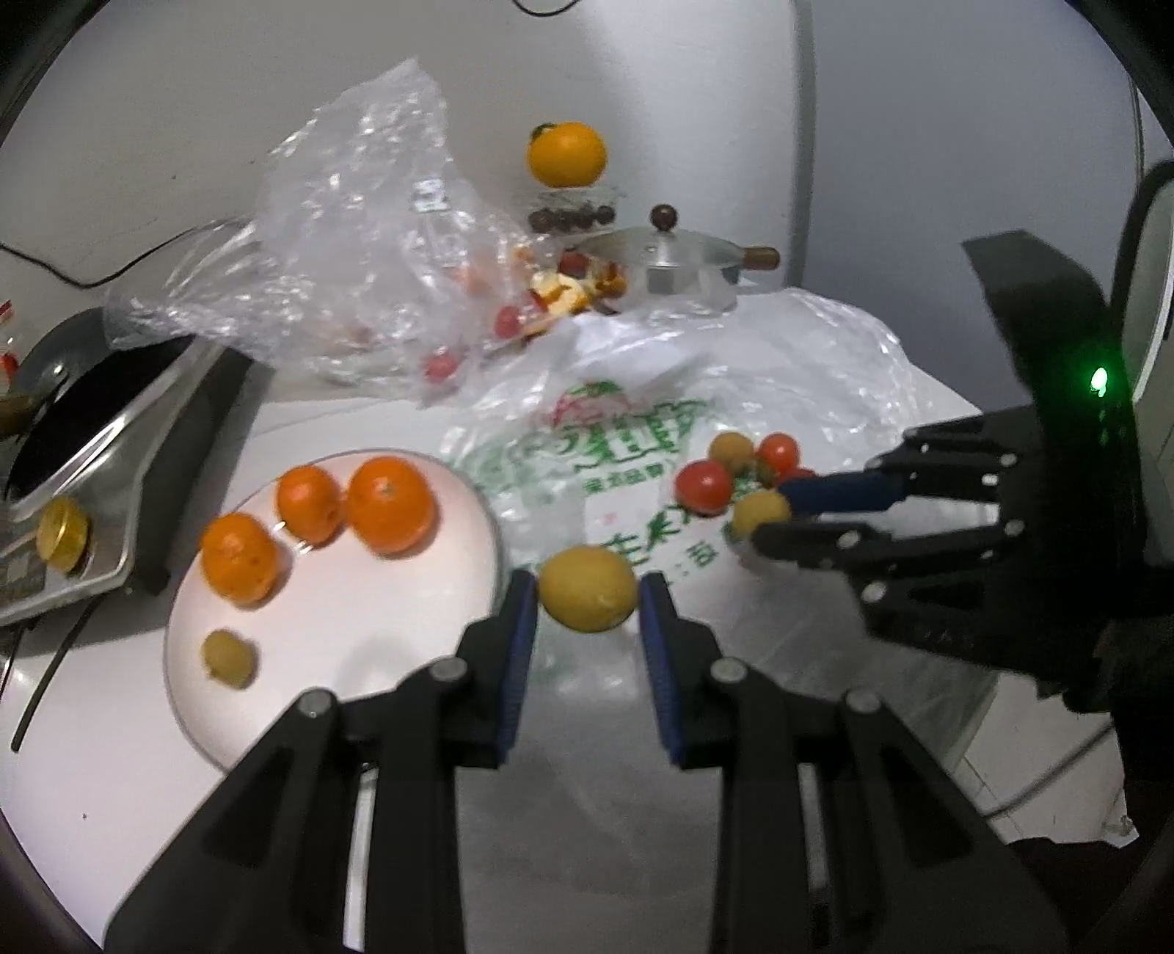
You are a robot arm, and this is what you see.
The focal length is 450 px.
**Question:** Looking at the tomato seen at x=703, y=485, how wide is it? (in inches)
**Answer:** The true width of the tomato seen at x=703, y=485 is 1.2 in.

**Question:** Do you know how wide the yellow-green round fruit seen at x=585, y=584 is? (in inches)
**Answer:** The width across the yellow-green round fruit seen at x=585, y=584 works out to 1.0 in.

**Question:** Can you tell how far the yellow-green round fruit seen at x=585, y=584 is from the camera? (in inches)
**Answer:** The range from the camera to the yellow-green round fruit seen at x=585, y=584 is 4.4 in.

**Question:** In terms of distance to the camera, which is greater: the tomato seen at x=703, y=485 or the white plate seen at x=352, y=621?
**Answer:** Of the two, the tomato seen at x=703, y=485 and the white plate seen at x=352, y=621, the farther is the tomato.

